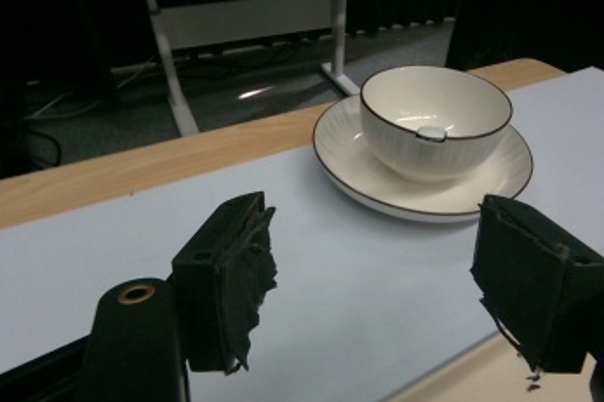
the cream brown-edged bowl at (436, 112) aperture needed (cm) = 10.7
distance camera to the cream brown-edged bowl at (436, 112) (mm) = 334
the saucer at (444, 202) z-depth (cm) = 29.5
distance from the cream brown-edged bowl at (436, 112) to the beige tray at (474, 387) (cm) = 22.6
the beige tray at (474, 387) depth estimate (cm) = 19.7
